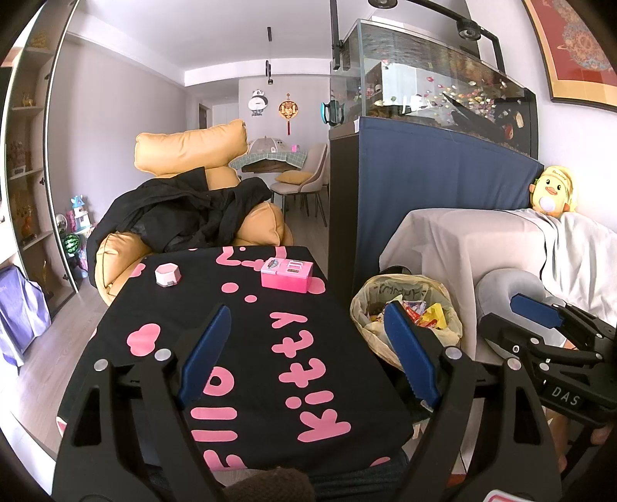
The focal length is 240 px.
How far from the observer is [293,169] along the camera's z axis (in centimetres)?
258.3

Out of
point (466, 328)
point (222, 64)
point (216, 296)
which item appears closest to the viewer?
point (466, 328)

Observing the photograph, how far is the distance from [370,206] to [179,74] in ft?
15.377

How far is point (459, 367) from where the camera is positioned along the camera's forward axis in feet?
0.211

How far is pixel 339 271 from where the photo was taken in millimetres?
971

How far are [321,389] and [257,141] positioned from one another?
320.5cm

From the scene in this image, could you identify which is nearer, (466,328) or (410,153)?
(466,328)

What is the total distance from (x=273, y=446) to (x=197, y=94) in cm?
572.7

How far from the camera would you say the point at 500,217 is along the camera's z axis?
1.798ft

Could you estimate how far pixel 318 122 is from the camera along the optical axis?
416.1 cm

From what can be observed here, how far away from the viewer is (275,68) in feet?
11.707

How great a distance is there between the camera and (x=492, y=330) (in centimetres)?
11.9

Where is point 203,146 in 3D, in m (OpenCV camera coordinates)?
(-0.538, -0.519, 1.074)

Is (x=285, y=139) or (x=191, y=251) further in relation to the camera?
(x=285, y=139)

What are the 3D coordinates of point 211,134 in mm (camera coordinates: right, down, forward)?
(-503, -595, 1093)

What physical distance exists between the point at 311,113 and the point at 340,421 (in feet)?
15.654

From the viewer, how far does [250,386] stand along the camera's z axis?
291 millimetres

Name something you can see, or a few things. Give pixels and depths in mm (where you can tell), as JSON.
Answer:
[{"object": "small pale pink hexagonal box", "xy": [168, 274], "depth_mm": 503}, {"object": "glossy pink rectangular box", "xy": [286, 274], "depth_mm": 517}, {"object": "rumpled black jacket", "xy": [185, 216], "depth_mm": 772}, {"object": "black cloth", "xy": [239, 348], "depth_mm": 360}, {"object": "tall glass fish tank", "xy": [436, 85]}, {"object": "puffy tan leather armchair", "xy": [193, 149], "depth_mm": 1056}]
